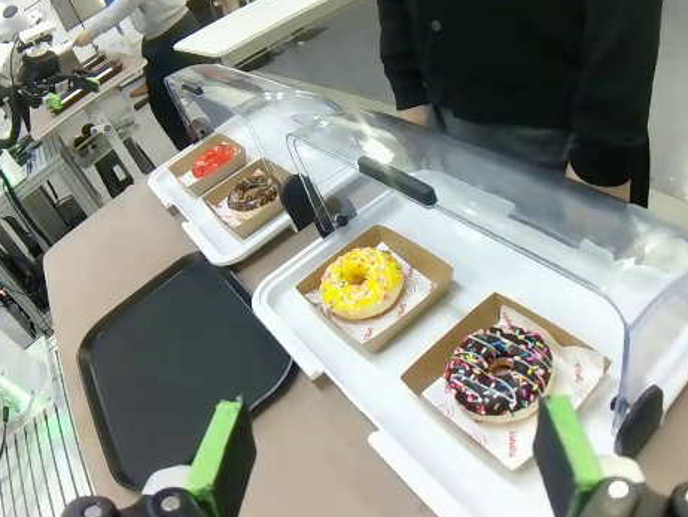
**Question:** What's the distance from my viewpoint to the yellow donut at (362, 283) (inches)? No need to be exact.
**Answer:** Approx. 23 in.

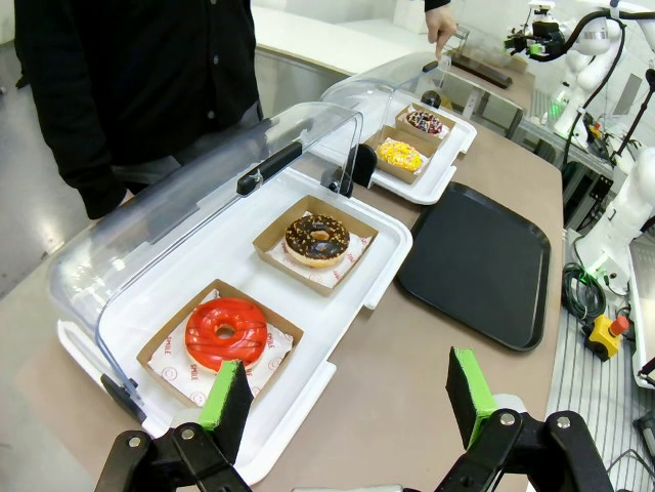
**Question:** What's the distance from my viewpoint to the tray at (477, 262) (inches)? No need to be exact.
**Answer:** Approx. 24 in.

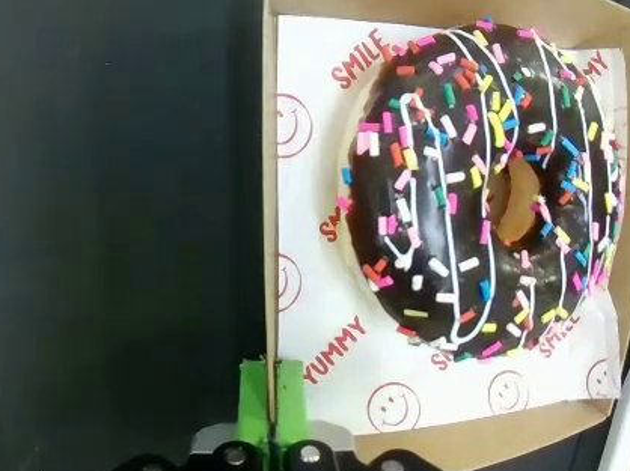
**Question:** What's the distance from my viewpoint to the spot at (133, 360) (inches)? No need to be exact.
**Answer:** Approx. 6 in.

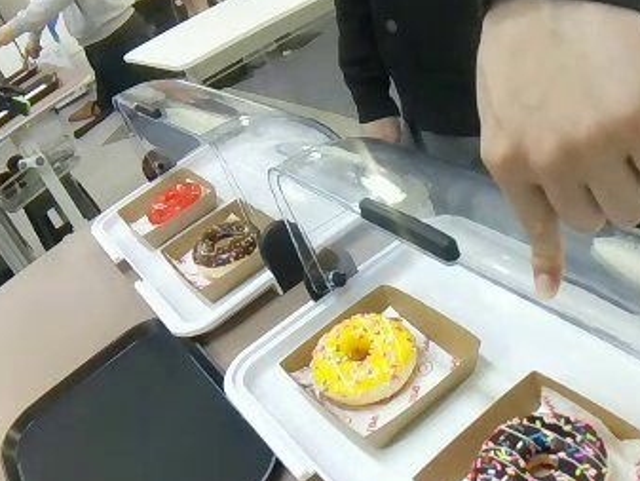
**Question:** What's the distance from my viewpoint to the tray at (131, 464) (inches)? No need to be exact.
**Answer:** Approx. 26 in.

